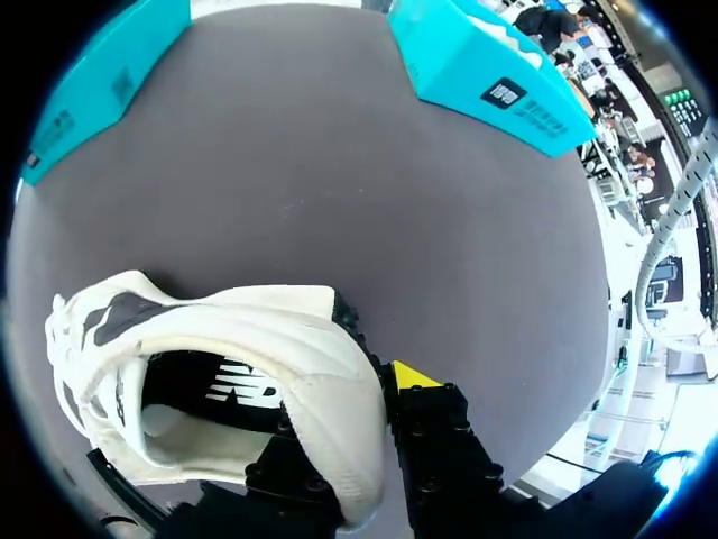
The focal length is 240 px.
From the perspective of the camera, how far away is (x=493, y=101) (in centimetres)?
23.3

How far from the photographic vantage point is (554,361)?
299mm

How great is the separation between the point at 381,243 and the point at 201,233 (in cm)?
16.0

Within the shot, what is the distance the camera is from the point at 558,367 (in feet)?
0.997

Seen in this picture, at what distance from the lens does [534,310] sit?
0.918ft

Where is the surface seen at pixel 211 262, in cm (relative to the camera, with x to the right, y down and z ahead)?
(-13.2, -1.1, 15.7)

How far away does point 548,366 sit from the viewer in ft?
0.950

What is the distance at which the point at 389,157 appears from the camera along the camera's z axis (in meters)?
0.220

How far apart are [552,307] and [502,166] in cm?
23.3

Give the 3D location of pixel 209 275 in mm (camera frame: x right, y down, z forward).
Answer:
(-133, 0, 156)

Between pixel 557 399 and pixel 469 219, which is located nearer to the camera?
pixel 469 219

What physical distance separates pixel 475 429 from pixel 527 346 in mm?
134

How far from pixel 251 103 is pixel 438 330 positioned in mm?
305

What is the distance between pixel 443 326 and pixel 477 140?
258mm

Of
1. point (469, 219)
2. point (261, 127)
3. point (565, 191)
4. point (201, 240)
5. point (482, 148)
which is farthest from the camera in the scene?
point (565, 191)

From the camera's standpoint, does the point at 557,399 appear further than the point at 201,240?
Yes

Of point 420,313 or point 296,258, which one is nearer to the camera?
point 296,258

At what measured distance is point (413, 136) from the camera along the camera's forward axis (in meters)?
0.234

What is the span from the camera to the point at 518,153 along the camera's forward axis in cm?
31.1

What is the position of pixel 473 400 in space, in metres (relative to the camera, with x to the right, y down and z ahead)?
(0.114, 0.144, 0.230)

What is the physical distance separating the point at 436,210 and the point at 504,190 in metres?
0.135

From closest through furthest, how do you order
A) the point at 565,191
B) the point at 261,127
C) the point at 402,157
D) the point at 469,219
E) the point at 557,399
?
1. the point at 261,127
2. the point at 402,157
3. the point at 469,219
4. the point at 557,399
5. the point at 565,191

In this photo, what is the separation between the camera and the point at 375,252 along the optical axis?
20.5 centimetres
